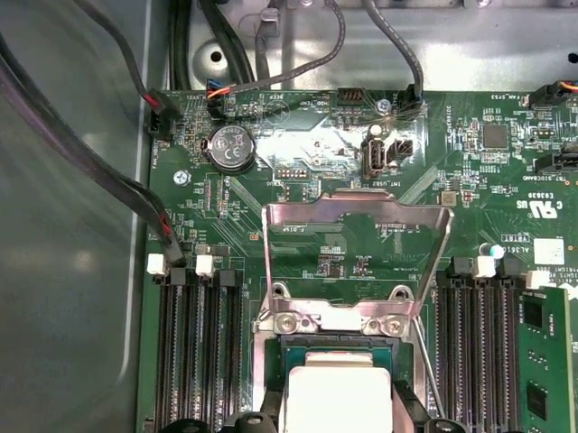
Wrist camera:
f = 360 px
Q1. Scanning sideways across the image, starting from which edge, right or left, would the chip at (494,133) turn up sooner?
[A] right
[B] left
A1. A

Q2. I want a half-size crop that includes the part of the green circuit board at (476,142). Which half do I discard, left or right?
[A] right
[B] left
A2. B

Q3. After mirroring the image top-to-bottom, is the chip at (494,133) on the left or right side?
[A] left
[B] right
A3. B

